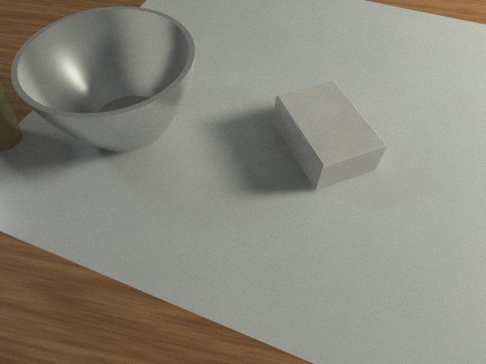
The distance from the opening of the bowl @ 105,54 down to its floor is 0.07m.
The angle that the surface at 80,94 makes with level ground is 60°.
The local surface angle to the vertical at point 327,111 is 90°.
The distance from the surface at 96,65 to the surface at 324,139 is 0.22m.
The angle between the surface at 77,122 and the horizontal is 81°.
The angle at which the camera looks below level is 55°.
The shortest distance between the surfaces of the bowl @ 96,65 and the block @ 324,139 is 0.07m.
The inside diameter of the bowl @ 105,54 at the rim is 0.13m.
